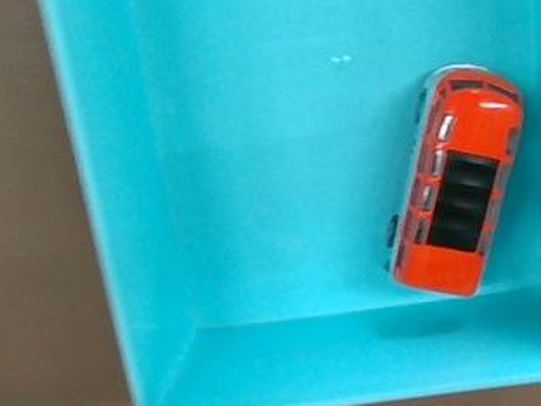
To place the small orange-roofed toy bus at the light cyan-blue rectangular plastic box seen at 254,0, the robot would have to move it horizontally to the left in the image.
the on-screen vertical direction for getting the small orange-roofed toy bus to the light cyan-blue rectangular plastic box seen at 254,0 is up
